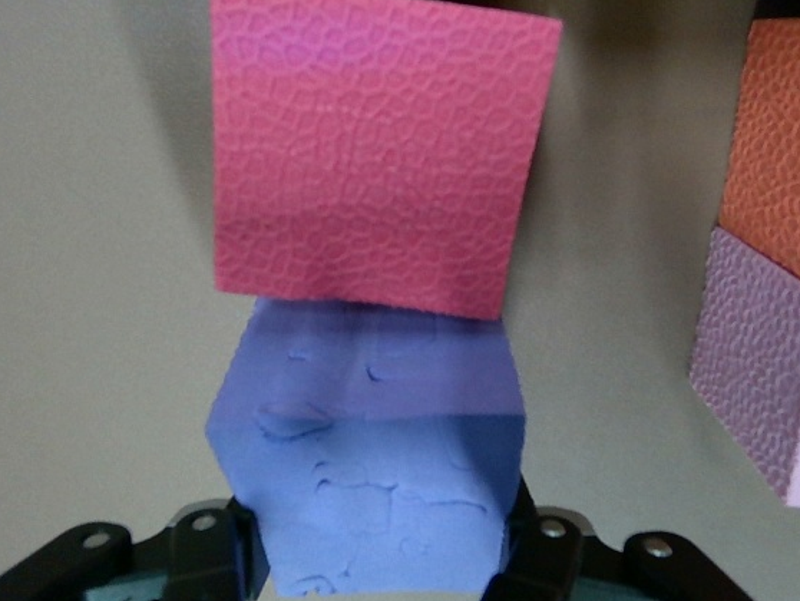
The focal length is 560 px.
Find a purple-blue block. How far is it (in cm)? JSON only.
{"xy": [370, 464], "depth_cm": 11.3}
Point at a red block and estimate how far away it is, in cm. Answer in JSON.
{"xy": [370, 161], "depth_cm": 10.3}
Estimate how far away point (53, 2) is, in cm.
14.1
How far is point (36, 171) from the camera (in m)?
0.159
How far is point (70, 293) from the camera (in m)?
0.176
